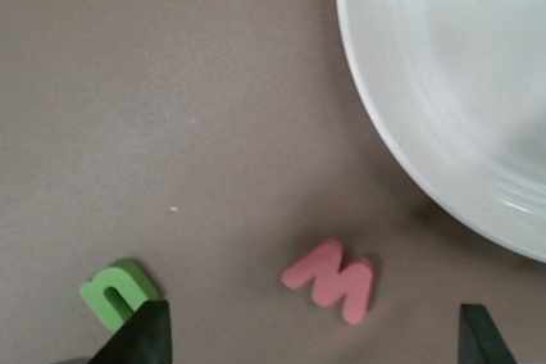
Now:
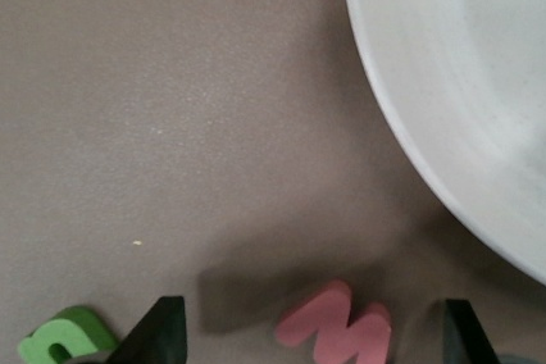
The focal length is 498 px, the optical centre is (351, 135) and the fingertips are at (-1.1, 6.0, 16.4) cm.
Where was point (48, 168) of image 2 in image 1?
[102, 149]
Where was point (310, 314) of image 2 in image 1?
[309, 264]
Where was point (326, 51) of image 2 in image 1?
[323, 60]
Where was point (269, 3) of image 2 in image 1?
[280, 22]
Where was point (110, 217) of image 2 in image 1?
[152, 188]
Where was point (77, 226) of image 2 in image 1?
[125, 195]
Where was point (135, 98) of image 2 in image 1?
[173, 94]
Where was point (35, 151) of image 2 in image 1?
[93, 136]
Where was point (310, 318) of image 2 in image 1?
[310, 267]
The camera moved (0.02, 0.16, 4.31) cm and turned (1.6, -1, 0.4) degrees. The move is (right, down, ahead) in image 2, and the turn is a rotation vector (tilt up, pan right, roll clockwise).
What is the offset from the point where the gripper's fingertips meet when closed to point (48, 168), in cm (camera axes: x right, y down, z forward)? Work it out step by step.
In image 1: (102, 149)
Lens distortion: small
Corrected for the turn = (102, 149) rotated by (-1.6, 1, -0.4) degrees = (113, 164)
Parallax in x = 113 - 48 = 65 px
Pixels from centre = 113 - 351 = -238 px
Depth = (focal length · move right - pixels from centre · move ahead) / parallax = (498 · 0.02 - (-238) · 4.31) / 65 = (9.96 - (-1025.78)) / 65 = 1035.74 / 65 = 15.9 cm
Right of the camera ≈ -9.8 cm
Down from the camera ≈ 1.1 cm
From the fingertips = (right, down, depth) - fingertips = (-9.8, 1.1, 15.9) - (-1.1, 6.0, 16.4) = (-8.7, -4.9, -0.5) cm
Between the fingers? no
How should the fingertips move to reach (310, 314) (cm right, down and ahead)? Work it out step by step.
In image 1: (309, 264)
Lens distortion: small
Corrected for the turn = (309, 264) rotated by (-1.6, 1, -0.4) degrees = (318, 279)
Parallax in y = 279 - 314 = -35 px
Pixels from centre = 279 - 135 = 144 px
Depth = (focal length · move down - pixels from centre · move ahead) / parallax = (498 · 0.16 - 144 · 4.31) / (-35) = (79.68 - 620.64) / (-35) = -540.96 / (-35) = 15.5 cm
Right of the camera = (x - centre x) · depth / focal length = (310 - 351) · 15.5 / 498 = -1.3 cm
Down from the camera = (y - centre y) · depth / focal length = (314 - 135) · 15.5 / 498 = 5.6 cm
From the fingertips = (right, down, depth) - fingertips = (-1.3, 5.6, 15.5) - (-1.1, 6.0, 16.4) = (-0.2, -0.4, -0.9) cm
Between the fingers? yes
